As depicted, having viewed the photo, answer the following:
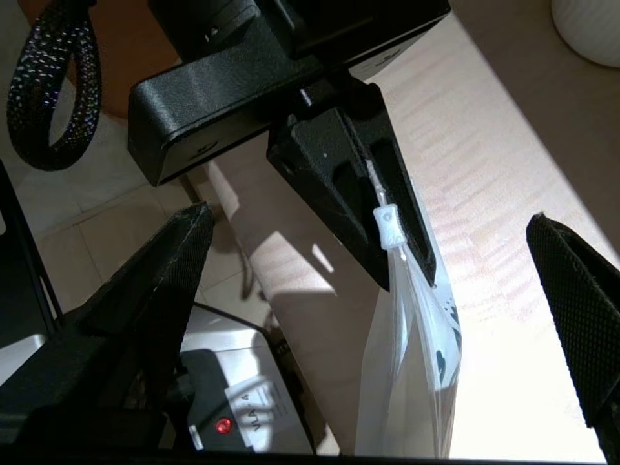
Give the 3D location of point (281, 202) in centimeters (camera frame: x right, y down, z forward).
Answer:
(-1.8, -2.0, 27.5)

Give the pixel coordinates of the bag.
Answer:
[405, 367]

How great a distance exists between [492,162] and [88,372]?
0.27 metres

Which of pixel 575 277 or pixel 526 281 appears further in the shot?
pixel 526 281

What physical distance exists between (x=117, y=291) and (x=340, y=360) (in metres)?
0.19

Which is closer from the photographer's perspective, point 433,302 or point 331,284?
point 433,302

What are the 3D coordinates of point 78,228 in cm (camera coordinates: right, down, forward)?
(-60.1, -1.1, 111.6)

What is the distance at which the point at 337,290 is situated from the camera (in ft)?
0.85

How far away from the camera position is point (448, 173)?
0.900 ft

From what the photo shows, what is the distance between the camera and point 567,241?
10.1cm

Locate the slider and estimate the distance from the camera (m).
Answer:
(388,227), 0.119 m

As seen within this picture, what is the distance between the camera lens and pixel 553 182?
10.64 inches

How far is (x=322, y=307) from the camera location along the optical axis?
0.26 m

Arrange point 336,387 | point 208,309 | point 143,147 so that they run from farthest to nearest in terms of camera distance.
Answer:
point 208,309 > point 336,387 > point 143,147

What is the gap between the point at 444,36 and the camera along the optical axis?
0.986ft

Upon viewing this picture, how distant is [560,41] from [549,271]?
277 mm

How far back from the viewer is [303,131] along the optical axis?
0.13 m

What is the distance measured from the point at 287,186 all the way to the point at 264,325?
790 mm

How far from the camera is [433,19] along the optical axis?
14.2 cm
